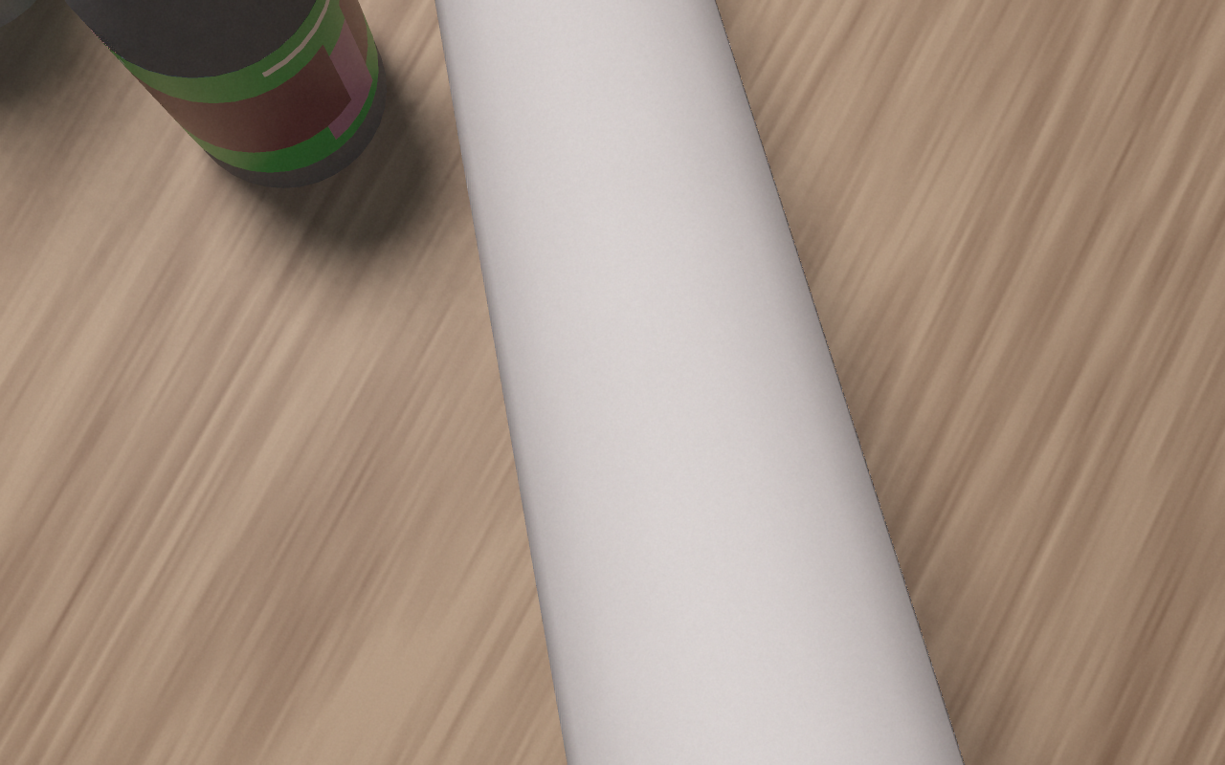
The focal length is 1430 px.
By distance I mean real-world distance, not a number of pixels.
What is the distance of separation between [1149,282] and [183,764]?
0.270m

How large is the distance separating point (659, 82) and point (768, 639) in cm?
7.8

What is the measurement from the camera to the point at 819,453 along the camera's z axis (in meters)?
0.158

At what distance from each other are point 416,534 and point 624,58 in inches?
7.61

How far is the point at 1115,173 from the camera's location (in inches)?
14.55

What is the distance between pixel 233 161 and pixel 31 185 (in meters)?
0.060

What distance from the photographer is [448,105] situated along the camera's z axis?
1.212 ft

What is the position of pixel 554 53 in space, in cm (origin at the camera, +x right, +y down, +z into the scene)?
(-0.8, -4.4, 18.9)

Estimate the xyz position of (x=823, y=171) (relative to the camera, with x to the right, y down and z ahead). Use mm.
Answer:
(54, -54, 369)

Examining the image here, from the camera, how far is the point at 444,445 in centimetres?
35.8

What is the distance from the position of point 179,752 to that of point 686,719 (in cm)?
24.2

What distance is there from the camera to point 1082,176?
14.54 inches

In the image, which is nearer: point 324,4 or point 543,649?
point 324,4

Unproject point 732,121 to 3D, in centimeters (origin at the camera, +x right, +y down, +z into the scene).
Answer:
(1.6, -3.4, 18.9)

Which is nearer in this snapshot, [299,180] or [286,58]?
[286,58]

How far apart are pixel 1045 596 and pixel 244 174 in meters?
0.226

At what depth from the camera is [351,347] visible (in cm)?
36.1

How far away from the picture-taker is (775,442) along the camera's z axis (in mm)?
157

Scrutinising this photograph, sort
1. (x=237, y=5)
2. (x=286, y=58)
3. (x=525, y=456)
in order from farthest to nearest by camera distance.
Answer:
(x=286, y=58)
(x=237, y=5)
(x=525, y=456)

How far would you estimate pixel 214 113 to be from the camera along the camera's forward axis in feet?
1.002

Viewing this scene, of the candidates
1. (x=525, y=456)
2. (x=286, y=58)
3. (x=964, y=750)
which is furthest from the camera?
(x=964, y=750)

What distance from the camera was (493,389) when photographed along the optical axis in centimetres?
36.0
